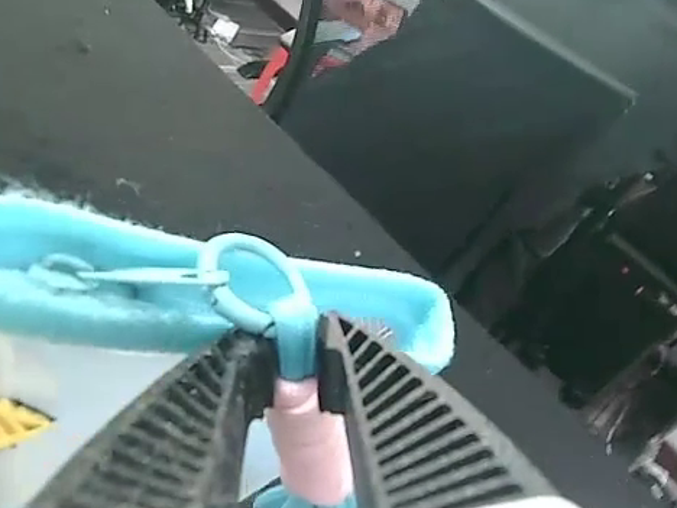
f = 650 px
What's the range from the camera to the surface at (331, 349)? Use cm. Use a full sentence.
Measured from the camera, the surface at (331, 349) is 11.8cm away.
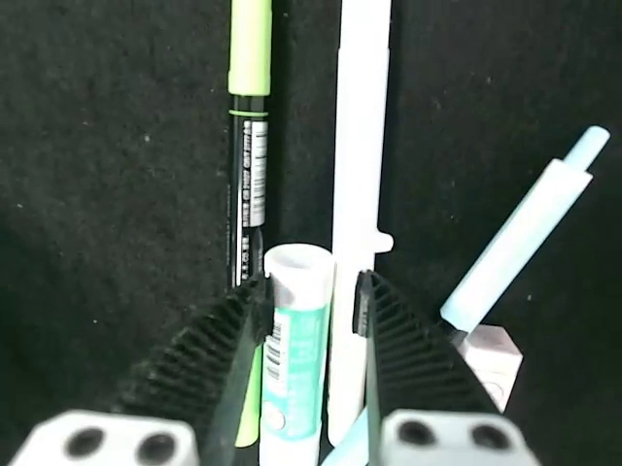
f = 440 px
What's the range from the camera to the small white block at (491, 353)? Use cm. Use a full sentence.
Measured from the camera, the small white block at (491, 353) is 12.5cm away.
